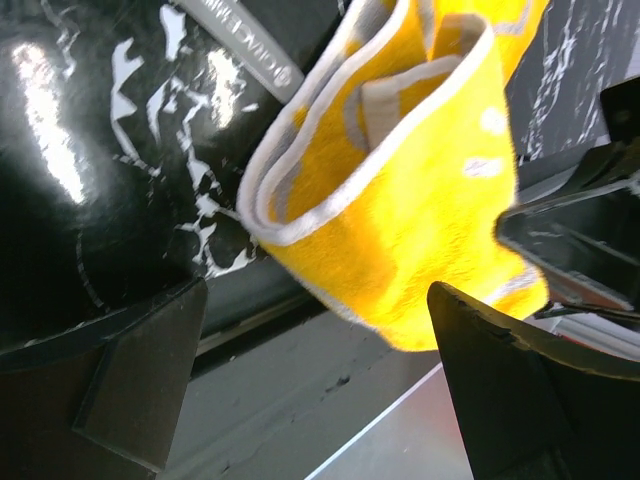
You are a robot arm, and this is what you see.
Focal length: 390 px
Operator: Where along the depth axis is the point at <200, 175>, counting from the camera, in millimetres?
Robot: 140 millimetres.
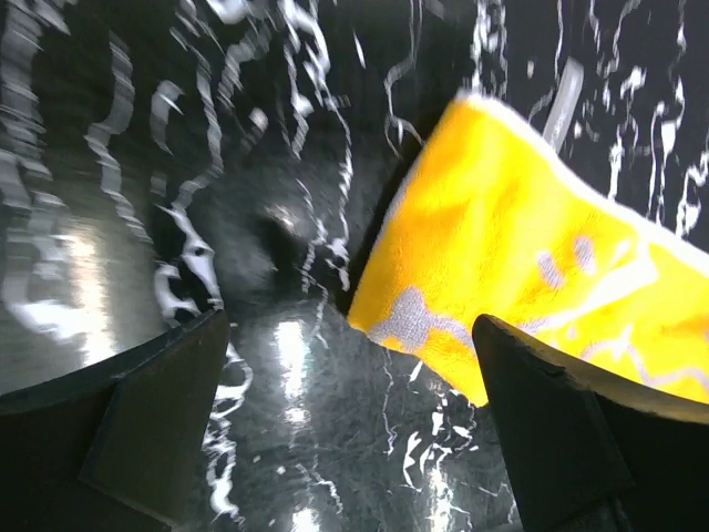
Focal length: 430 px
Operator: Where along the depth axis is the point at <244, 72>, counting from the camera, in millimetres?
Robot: 189 millimetres.
